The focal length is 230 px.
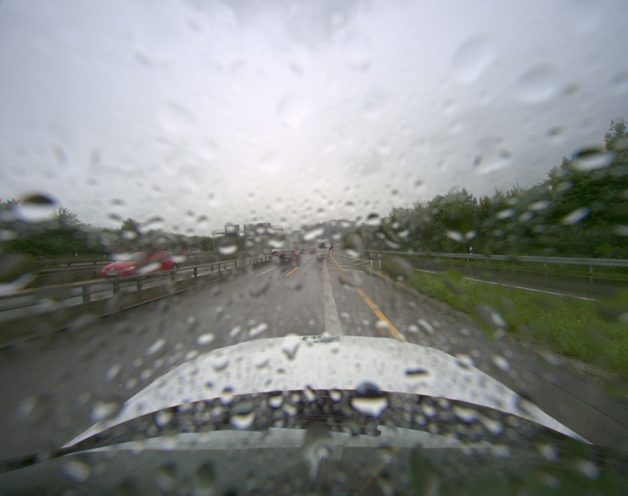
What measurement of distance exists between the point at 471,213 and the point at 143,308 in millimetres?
26462

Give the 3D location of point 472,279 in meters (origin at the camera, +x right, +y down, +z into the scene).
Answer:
(6.22, 1.31, 9.49)

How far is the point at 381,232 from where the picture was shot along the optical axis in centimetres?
5201

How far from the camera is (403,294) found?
24.4 ft

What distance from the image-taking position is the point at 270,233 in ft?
254

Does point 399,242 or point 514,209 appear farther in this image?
point 399,242

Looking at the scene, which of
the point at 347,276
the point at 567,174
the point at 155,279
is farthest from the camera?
the point at 567,174

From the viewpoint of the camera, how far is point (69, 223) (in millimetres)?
36667

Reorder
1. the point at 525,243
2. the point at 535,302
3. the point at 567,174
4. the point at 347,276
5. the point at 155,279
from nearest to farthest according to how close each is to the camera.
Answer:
1. the point at 535,302
2. the point at 155,279
3. the point at 347,276
4. the point at 567,174
5. the point at 525,243

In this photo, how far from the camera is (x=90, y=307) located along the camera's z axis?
5241mm

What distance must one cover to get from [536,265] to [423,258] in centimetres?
1037

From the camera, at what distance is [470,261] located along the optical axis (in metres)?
19.6

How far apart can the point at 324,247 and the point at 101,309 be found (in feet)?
90.3

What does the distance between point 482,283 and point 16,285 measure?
19335 mm

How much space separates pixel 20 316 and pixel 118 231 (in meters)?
55.6

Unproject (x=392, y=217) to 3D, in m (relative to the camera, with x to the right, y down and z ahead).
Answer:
(15.08, -5.94, 47.73)

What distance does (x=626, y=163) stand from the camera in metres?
13.2

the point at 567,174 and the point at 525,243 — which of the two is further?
the point at 525,243

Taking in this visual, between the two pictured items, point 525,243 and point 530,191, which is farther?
point 525,243

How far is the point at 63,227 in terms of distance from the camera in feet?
116

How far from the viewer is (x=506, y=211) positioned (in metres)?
20.7

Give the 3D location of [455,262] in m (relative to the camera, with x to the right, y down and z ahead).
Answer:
(12.13, 1.38, 20.73)

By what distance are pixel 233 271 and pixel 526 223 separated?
21.1m
